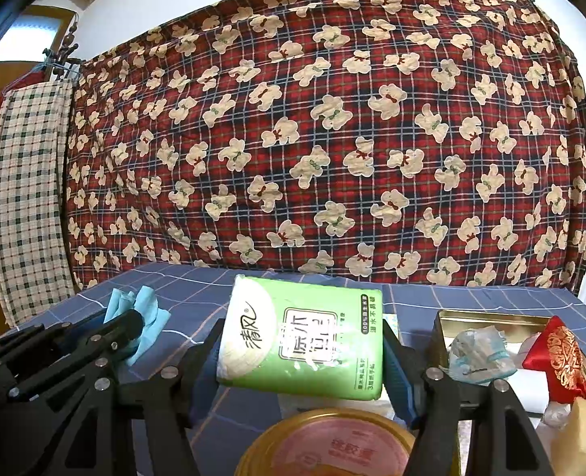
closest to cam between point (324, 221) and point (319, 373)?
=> point (319, 373)
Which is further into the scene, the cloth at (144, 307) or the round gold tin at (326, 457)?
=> cloth
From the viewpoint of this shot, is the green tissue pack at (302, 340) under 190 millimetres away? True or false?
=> true
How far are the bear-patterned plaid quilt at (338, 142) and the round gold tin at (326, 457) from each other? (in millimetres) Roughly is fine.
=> 452
